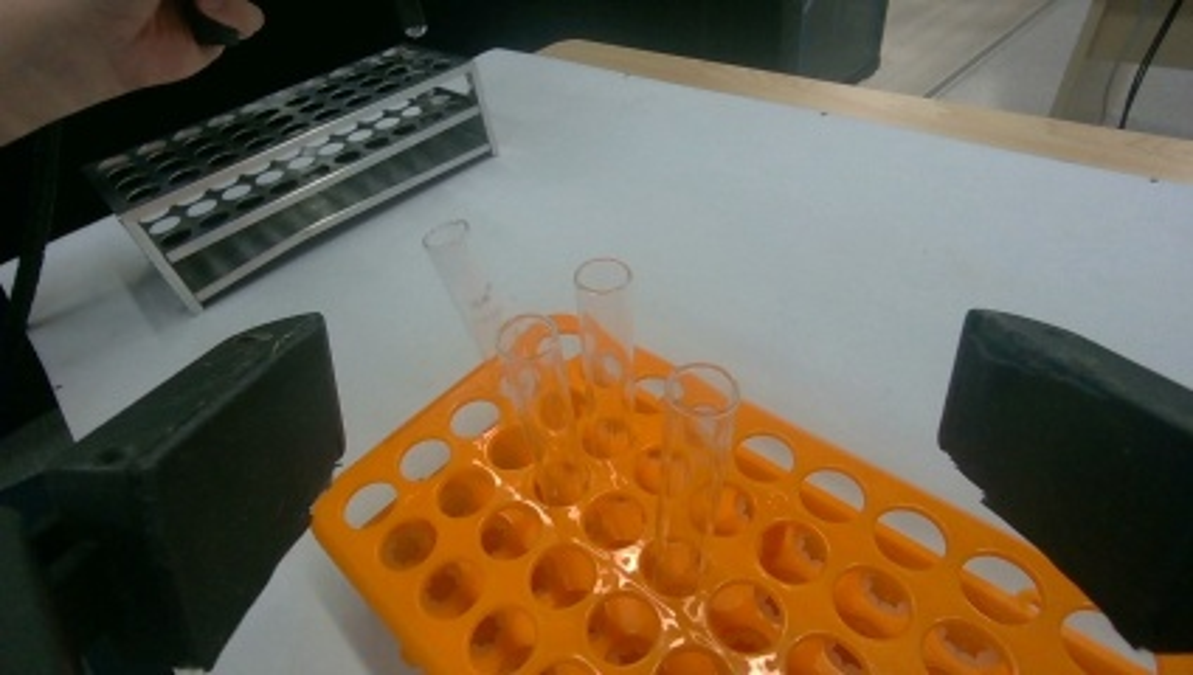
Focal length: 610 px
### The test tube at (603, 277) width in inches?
0.5 inches

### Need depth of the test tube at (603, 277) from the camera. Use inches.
6.3 inches

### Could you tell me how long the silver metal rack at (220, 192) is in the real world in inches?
9.4 inches

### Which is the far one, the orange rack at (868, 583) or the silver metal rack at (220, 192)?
The silver metal rack

